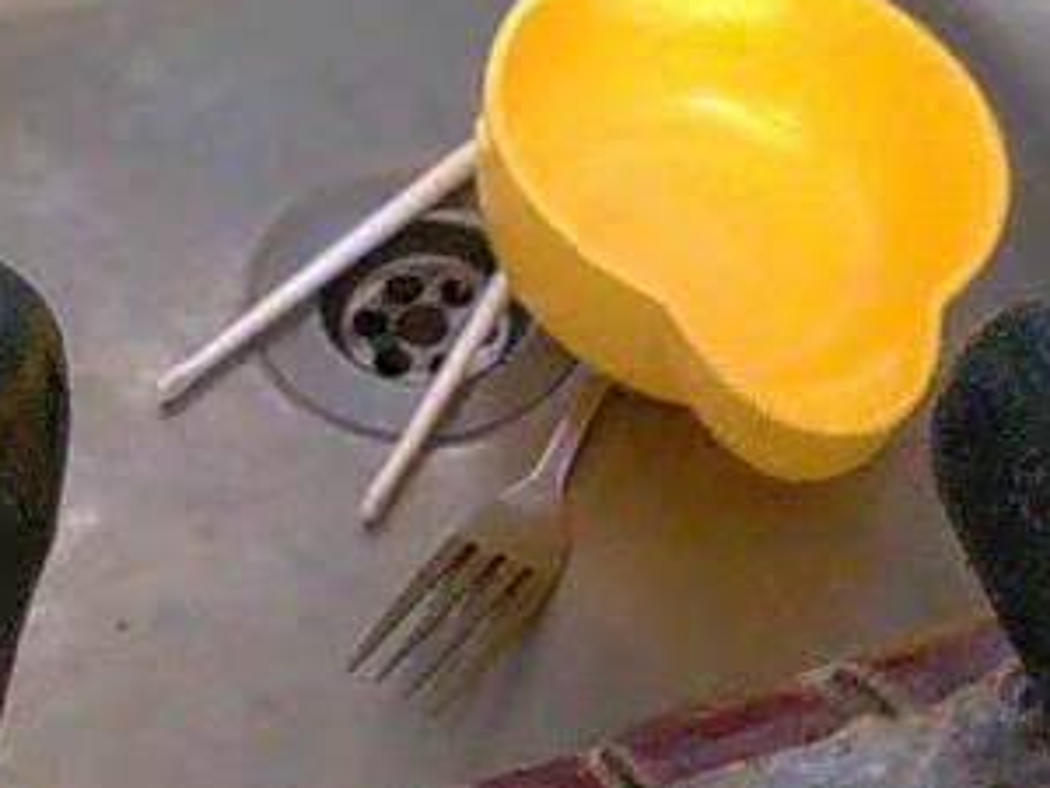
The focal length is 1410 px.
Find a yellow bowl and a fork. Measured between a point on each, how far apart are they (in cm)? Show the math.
Yellow bowl: at (740, 166), depth ≈ 28.9 cm
Fork: at (491, 576), depth ≈ 28.6 cm
Difference across the image ≈ 9.8 cm
Depth difference = 28.9 - 28.6 = 0.3 cm
Total distance = √(difference across the image² + depth difference²) = √(9.8² + 0.3²) = 9.8 cm
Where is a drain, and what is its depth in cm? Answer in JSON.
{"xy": [358, 358], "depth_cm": 31.8}
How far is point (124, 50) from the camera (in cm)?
36.2
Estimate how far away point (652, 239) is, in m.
0.270
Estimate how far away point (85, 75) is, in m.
0.358
